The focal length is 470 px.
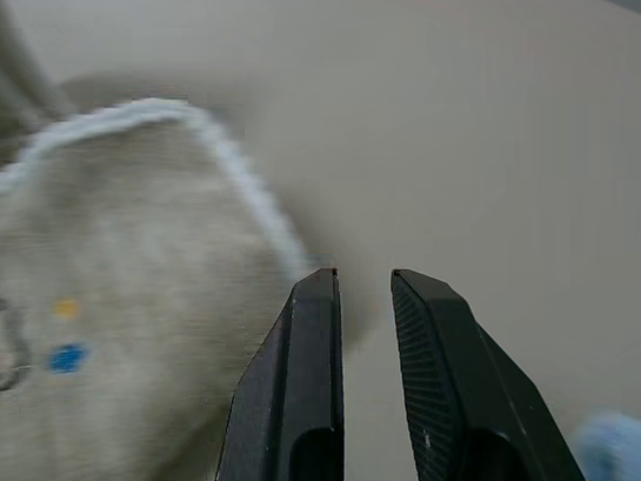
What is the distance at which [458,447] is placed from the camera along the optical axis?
61mm

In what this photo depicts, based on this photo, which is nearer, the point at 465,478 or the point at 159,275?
the point at 465,478

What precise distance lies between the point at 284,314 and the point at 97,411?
11.6 centimetres

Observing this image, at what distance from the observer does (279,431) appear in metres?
0.060

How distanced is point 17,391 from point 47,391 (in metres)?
0.012

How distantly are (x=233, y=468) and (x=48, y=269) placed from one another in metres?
0.164

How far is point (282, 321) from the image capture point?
77 mm

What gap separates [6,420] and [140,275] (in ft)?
0.217

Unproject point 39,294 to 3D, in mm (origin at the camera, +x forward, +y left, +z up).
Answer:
(184, 113, -22)

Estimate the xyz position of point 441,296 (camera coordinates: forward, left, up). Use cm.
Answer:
(8.0, -2.1, -1.0)

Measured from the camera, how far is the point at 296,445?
5.9 cm

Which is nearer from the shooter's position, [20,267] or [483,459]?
[483,459]

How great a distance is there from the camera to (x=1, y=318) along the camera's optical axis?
18.0cm

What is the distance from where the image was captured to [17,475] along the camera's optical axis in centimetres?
14.9

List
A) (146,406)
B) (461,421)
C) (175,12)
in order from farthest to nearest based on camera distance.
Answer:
(175,12) → (146,406) → (461,421)

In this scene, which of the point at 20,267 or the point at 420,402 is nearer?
the point at 420,402

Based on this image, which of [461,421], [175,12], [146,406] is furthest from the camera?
[175,12]

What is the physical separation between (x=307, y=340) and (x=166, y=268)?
0.120m

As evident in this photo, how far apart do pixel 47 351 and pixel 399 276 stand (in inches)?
5.71

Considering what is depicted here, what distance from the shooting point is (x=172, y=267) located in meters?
0.176

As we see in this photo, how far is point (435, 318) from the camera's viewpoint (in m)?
0.075

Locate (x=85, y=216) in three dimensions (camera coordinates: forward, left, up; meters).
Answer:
(0.193, 0.099, 0.010)

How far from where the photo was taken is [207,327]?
16.2 cm
